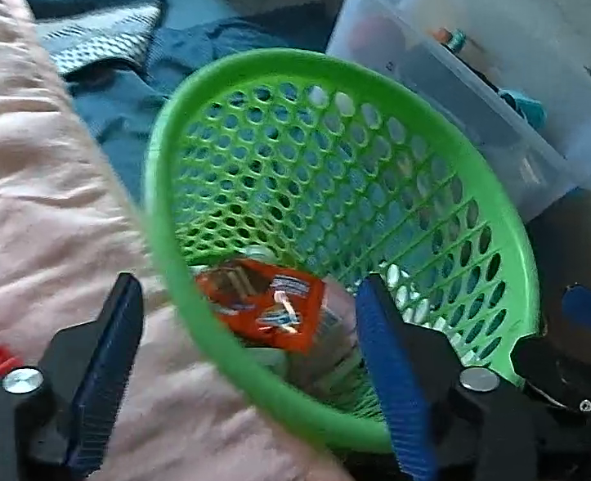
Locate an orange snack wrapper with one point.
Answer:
[264, 303]

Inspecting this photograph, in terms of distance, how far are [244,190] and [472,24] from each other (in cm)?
63.9

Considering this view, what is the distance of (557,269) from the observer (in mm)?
916

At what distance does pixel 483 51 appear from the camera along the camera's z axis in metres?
0.831

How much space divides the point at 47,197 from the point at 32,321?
0.208 feet

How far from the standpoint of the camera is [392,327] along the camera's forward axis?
107 millimetres

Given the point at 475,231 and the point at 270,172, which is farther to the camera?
the point at 270,172

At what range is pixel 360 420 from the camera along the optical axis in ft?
0.718

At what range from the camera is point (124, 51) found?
0.687 metres

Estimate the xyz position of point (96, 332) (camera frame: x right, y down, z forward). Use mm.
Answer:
(-39, 19, 95)

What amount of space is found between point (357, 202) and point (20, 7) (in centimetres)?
32.2

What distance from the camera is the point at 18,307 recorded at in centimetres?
19.0

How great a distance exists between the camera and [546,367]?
173mm

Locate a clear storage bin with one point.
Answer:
(483, 101)

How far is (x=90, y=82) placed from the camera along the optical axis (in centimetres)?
65.6

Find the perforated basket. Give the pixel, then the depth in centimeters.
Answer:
[410, 174], 40.2 centimeters

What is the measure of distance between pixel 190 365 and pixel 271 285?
210 mm

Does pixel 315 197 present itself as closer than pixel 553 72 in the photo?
Yes

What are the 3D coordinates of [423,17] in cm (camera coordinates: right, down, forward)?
(25.1, -41.2, 86.8)

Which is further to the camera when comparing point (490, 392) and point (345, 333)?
point (345, 333)
